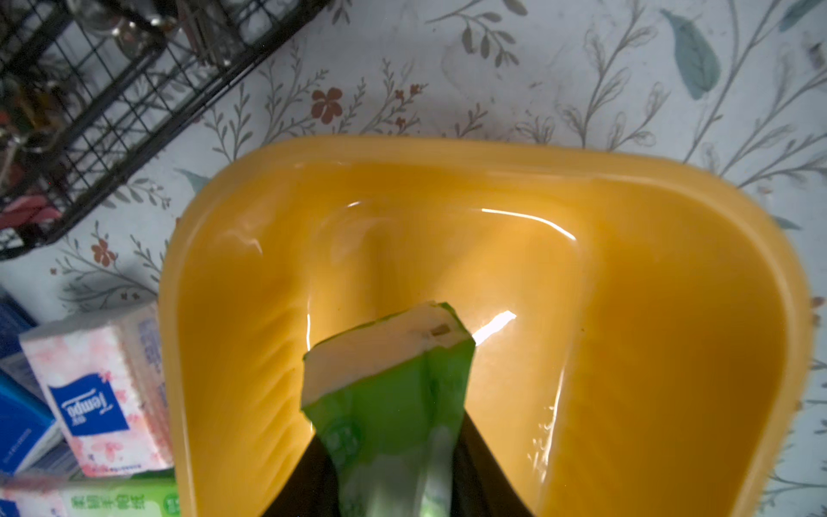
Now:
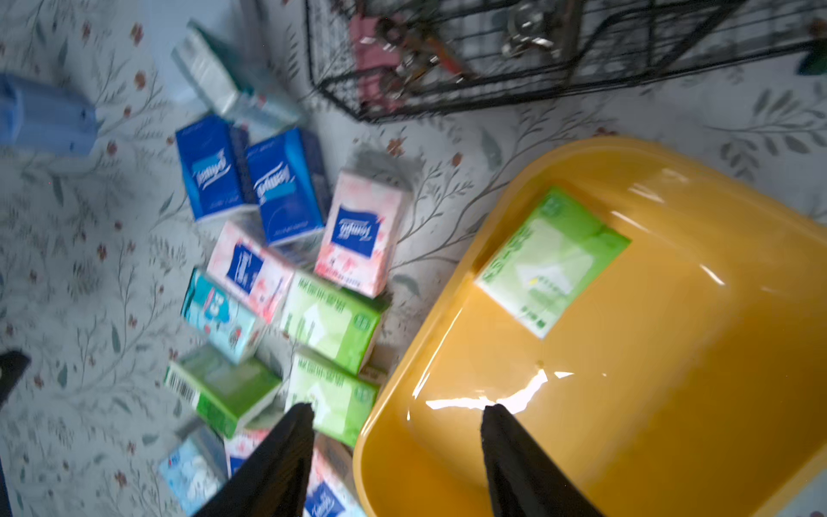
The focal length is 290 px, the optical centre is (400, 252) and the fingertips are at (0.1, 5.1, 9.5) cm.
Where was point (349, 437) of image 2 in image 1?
out of view
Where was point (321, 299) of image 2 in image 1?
[111, 507]
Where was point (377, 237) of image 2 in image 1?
[118, 399]
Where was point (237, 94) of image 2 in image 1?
out of view
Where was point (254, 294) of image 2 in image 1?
out of view
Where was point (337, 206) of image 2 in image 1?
[46, 389]
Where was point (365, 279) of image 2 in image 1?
[143, 455]
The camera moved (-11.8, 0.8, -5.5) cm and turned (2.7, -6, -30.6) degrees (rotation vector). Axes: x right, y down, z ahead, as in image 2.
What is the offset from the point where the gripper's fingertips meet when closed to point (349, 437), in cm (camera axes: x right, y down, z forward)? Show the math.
Match in image 1: out of view, so can't triangulate
Depth by eye ≈ 22.5 cm
Right of the camera ≈ -3.9 cm
Down from the camera ≈ 13.3 cm
Offset = (right, down, depth) - fingertips = (-3.9, 13.3, 22.5) - (0.1, 5.1, 9.5) = (-4.0, 8.2, 13.0) cm
Would closing now pinch that exact spot? no
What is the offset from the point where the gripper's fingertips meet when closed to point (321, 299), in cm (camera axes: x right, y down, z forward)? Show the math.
Match in image 1: (111, 507)
Lens distortion: small
With the camera's turn undone = (111, 507) rotated by (-2.7, 6, 30.6) degrees = (77, 338)
Parallax in x = 77 - 321 = -244 px
Pixels from centre = 77 - 400 = -323 px
Depth = (focal length · move right - pixels from centre · move ahead) / parallax = (290 · (-11.8) - (-323) · (-5.5)) / (-244) = (-3422 - 1776.5) / (-244) = -5198.5 / (-244) = 21.3 cm
Right of the camera ≈ -5.8 cm
Down from the camera ≈ 3.2 cm
Offset = (right, down, depth) - fingertips = (-5.8, 3.2, 21.3) - (0.1, 5.1, 9.5) = (-5.9, -1.9, 11.8) cm
Would closing now pinch that exact spot? no
